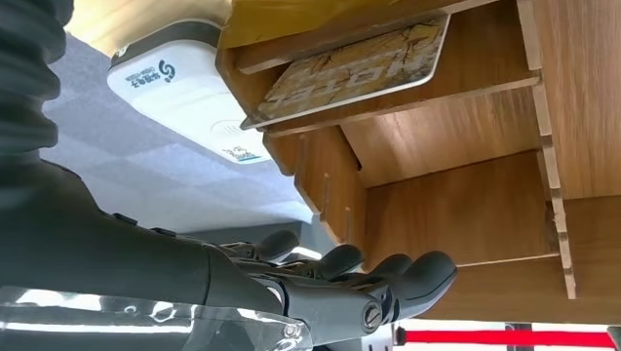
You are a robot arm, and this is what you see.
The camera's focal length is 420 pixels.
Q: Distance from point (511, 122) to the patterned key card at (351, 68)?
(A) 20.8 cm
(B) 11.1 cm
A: B
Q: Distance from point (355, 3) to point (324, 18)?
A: 1.2 cm
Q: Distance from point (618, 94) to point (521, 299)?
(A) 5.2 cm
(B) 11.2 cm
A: B
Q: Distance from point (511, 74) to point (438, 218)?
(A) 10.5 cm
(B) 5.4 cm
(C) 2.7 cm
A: A
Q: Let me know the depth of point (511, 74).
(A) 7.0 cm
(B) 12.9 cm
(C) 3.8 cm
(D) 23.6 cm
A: B
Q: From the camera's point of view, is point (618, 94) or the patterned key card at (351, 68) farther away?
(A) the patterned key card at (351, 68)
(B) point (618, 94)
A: B
